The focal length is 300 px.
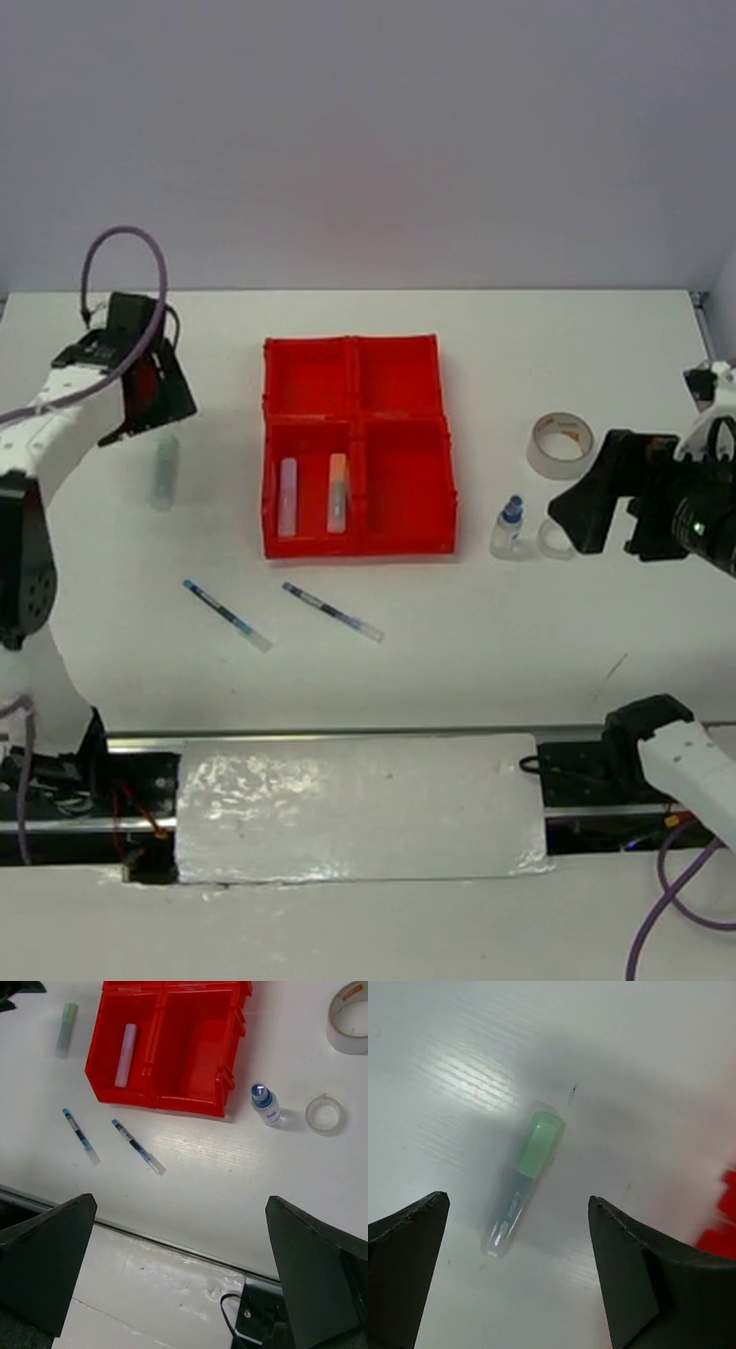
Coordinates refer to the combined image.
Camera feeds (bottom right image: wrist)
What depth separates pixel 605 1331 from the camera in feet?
0.911

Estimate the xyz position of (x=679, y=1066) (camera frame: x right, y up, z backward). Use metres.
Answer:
(0.094, 0.073, -0.230)

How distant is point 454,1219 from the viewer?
0.793 ft

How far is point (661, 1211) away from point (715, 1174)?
0.051m

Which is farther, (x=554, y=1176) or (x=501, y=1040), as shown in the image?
(x=554, y=1176)

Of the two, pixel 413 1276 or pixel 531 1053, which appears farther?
pixel 531 1053

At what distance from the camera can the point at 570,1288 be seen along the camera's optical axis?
0.868ft

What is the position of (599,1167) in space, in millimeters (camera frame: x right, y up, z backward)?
(37, -2, -242)

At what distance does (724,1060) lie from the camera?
23.2 centimetres

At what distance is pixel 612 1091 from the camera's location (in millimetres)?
230

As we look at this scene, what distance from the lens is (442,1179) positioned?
0.234 metres

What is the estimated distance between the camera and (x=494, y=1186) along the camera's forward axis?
0.238m

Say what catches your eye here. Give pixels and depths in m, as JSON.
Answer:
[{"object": "green stick", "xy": [530, 1161], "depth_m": 0.227}]

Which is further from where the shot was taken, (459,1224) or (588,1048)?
(459,1224)

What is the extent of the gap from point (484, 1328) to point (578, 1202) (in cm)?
14.5

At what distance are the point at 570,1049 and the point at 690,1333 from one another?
197mm

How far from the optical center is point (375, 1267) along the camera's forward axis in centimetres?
7.9

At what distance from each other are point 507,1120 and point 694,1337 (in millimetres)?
189
